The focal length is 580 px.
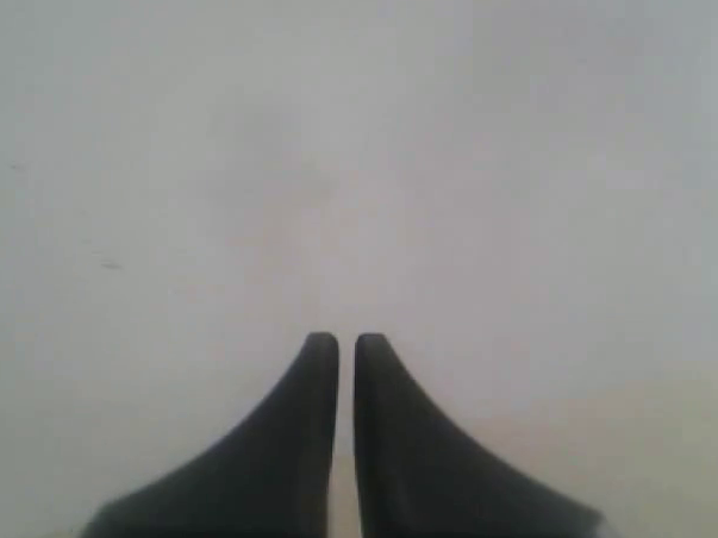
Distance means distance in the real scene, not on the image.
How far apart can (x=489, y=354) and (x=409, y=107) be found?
0.34m

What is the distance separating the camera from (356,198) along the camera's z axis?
639 mm

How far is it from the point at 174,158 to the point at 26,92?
0.431 feet

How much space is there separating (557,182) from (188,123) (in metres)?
0.43

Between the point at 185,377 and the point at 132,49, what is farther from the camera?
the point at 185,377

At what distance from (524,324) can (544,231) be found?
0.12m

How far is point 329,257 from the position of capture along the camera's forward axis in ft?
2.17

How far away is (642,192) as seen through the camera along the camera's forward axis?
0.74 meters

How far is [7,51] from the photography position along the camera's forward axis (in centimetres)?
48.3

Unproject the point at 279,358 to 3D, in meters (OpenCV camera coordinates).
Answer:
(-0.093, 0.105, 0.690)

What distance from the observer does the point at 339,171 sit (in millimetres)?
620

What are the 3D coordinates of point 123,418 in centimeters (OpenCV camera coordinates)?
(-25.8, 16.3, 65.4)

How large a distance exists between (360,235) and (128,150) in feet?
0.84

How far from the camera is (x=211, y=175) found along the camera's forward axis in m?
0.58

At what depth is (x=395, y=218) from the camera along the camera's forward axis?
2.180 ft

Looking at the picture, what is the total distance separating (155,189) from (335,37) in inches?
8.93

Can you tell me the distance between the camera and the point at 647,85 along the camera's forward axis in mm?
675

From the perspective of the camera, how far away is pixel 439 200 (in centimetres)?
67.1

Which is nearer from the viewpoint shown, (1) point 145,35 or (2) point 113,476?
(1) point 145,35

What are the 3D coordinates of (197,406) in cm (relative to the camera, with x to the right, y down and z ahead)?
(-18.5, 15.6, 68.0)

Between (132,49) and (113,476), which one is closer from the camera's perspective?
(132,49)
